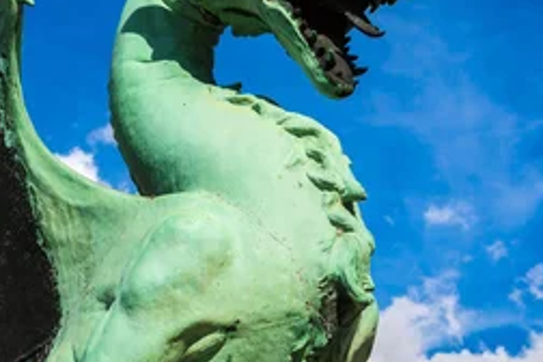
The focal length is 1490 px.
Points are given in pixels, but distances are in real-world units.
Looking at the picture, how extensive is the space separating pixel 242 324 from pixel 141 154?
0.98 metres

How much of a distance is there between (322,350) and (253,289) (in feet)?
1.18

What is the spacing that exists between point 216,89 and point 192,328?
1.19 metres

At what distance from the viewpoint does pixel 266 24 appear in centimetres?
592

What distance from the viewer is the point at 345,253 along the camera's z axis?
5.37m

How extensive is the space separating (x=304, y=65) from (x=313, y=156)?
378 mm

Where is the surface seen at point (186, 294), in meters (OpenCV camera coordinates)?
(-0.29, 0.39, 5.12)

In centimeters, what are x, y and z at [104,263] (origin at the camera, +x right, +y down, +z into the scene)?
(-63, 31, 563)

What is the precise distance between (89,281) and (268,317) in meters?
0.89

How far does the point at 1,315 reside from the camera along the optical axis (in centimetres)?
618

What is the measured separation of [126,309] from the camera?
5155 mm

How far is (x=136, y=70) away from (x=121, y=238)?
2.49 feet

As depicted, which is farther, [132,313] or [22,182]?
[22,182]

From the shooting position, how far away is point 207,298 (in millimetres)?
5133

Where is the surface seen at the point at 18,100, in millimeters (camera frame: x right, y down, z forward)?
(-1042, -333, 6125)

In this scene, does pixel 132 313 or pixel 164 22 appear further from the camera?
pixel 164 22

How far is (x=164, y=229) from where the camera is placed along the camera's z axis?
527 cm

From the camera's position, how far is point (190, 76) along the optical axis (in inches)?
236

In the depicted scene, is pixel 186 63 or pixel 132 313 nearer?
pixel 132 313

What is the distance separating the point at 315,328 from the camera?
526cm

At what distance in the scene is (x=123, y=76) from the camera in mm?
6010
